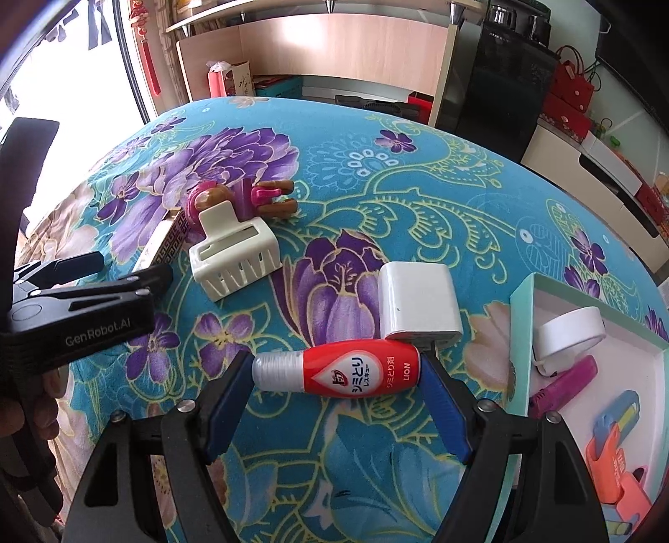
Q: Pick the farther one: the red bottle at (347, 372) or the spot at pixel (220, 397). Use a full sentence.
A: Of the red bottle at (347, 372) and the spot at pixel (220, 397), the one sitting further away is the red bottle at (347, 372).
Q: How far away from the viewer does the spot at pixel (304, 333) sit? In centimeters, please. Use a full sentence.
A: The distance from the camera to the spot at pixel (304, 333) is 14.1 cm.
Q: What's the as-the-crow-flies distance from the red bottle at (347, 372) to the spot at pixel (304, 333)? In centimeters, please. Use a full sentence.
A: From the red bottle at (347, 372) to the spot at pixel (304, 333) it is 4.4 cm.
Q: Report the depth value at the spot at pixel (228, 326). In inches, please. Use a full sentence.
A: From the lens, the spot at pixel (228, 326) is about 5.5 in away.
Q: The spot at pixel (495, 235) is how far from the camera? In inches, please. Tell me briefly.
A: The depth of the spot at pixel (495, 235) is 6.9 in.
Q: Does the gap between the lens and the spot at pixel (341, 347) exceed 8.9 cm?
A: Yes
